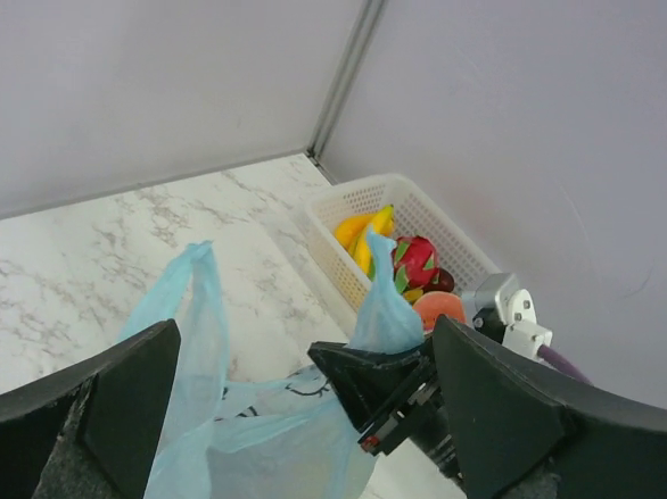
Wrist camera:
How far left or right should I steer the arm to line up with the bag @ (x=268, y=454)?
34 millimetres to the left.
camera to the bag @ (x=268, y=454) distance pls
381 millimetres.
